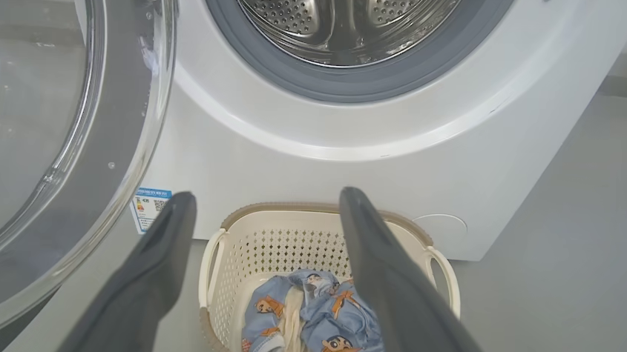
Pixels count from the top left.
[request] From this vantage point, how far off is the basket at 322,234, in centimeters? No need to be exact. Number only.
[reply] 56
[request] When you look at this photo, can you tell me which of the two, the spot at pixel 590,41 or the spot at pixel 294,263, is positioned farther away from the camera that took it?
[reply] spot at pixel 294,263
[request] What's the spatial distance between the spot at pixel 294,263 and the basket at 322,234, in centimeters? No need to be exact. Number only.
[reply] 7
[request] Depth estimate for the spot at pixel 478,164, please. Report lengths in centimeters. No need to be exact. Number only.
[reply] 49
[request] What depth would a depth sensor at the camera report for the spot at pixel 337,272, in centimeters? No need to be exact. Number only.
[reply] 60
